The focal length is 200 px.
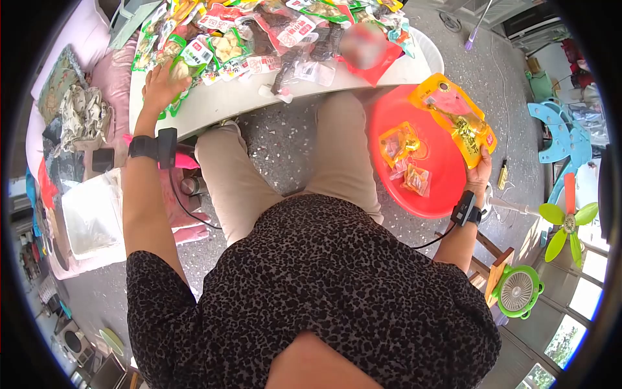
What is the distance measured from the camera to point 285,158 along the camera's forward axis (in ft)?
2.736

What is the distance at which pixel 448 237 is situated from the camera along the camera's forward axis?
0.335 meters

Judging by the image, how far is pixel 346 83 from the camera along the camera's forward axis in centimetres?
35.9

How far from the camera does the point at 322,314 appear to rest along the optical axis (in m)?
0.157

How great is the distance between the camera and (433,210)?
2.858 ft

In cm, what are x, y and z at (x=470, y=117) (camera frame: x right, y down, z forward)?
(37.0, -18.1, 32.6)

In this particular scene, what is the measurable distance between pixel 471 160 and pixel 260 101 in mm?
479

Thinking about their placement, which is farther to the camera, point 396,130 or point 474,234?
point 396,130

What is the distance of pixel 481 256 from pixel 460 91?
1364mm

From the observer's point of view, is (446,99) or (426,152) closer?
(446,99)

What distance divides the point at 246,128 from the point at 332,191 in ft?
1.871

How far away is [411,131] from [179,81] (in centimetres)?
95.0

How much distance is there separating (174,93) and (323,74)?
0.297 metres

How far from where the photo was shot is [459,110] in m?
0.350

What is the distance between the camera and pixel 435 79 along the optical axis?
0.374m

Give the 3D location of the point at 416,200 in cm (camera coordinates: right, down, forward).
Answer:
(49.6, 2.6, 85.6)

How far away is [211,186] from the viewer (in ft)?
1.304

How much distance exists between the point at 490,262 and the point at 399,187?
1.259m

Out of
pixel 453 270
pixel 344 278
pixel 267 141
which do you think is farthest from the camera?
pixel 267 141

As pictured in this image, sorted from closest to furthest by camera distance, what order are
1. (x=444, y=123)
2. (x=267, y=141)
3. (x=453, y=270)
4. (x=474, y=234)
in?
(x=453, y=270)
(x=474, y=234)
(x=444, y=123)
(x=267, y=141)

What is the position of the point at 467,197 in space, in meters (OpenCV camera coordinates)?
(0.307, 0.005, 0.305)

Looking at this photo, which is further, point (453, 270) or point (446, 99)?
point (446, 99)

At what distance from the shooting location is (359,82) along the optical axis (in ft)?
1.172
